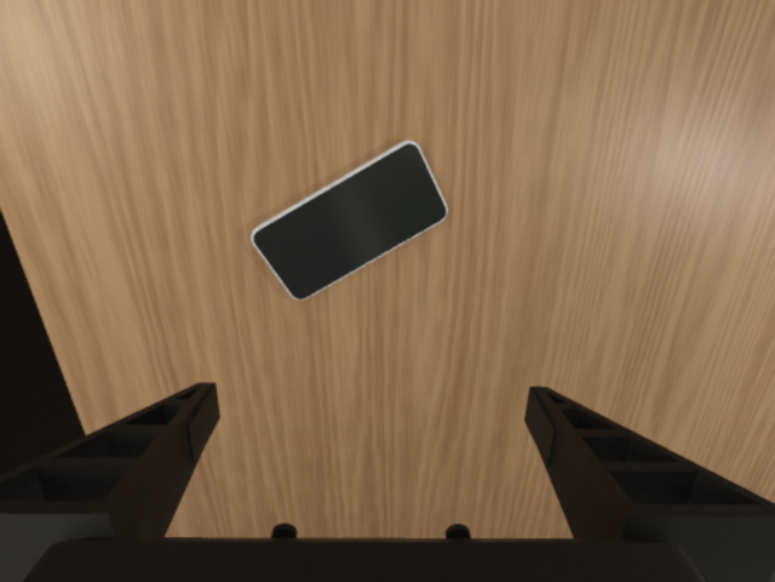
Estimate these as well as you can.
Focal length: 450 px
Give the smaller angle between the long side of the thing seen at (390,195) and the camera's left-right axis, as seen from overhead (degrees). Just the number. 28
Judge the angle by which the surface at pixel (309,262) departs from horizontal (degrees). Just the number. 0
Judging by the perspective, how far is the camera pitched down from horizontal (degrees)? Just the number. 62
